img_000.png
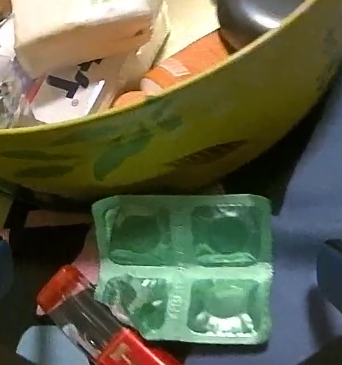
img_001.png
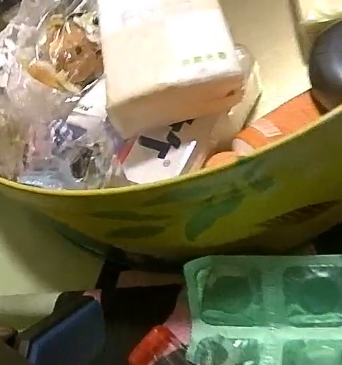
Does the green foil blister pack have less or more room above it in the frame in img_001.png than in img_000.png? more
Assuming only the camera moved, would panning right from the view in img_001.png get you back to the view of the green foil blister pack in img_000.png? yes
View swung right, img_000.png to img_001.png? no
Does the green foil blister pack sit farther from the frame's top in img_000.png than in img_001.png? no
